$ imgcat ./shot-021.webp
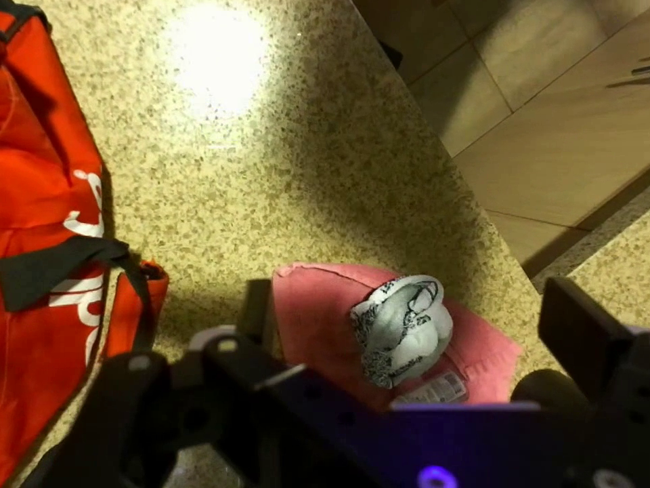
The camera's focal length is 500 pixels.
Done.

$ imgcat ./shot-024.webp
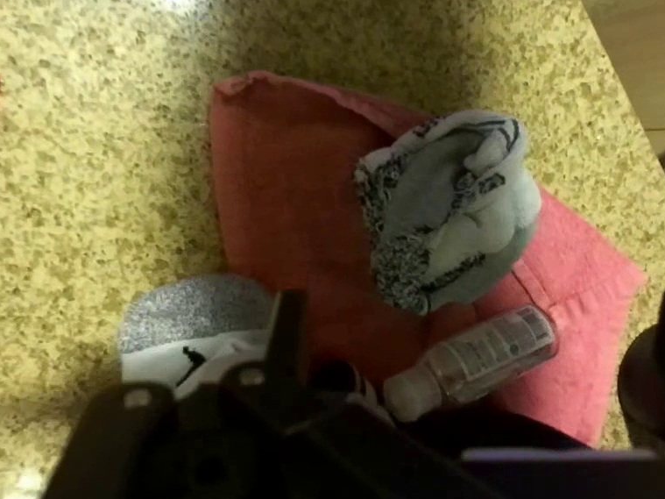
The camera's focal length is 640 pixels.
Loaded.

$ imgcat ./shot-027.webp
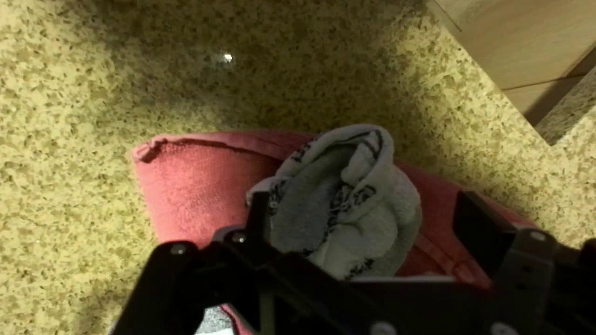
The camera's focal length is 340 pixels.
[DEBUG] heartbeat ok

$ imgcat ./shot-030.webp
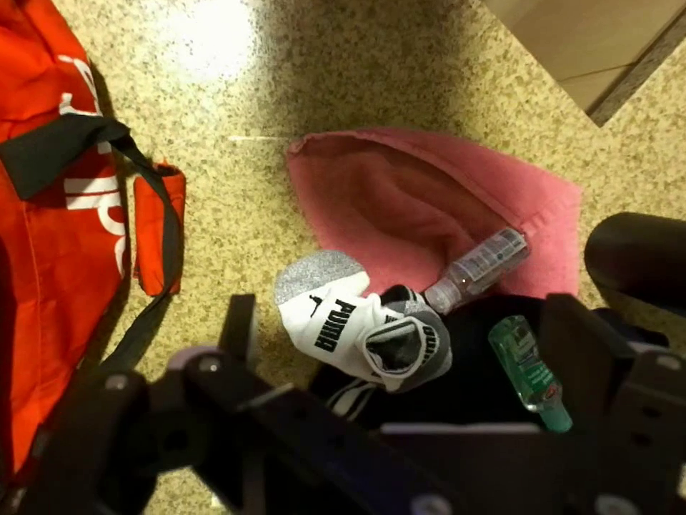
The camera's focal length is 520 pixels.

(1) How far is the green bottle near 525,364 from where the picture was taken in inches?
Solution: 18.3 inches
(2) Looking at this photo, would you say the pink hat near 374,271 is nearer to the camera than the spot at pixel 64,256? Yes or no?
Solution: no
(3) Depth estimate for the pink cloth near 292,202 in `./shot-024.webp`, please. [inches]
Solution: 12.9 inches
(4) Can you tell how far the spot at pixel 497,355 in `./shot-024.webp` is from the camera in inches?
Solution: 12.8 inches
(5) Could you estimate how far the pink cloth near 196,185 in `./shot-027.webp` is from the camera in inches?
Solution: 8.4 inches
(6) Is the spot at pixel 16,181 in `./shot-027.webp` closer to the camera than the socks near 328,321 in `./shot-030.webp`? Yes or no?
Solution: yes
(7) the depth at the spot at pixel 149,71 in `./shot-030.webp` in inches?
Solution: 16.4 inches
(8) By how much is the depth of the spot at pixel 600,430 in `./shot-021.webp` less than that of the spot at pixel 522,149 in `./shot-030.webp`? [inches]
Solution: 15.8 inches
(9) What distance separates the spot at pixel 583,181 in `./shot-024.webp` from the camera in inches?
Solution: 14.5 inches
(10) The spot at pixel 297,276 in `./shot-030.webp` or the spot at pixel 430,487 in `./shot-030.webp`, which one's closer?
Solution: the spot at pixel 430,487 in `./shot-030.webp`
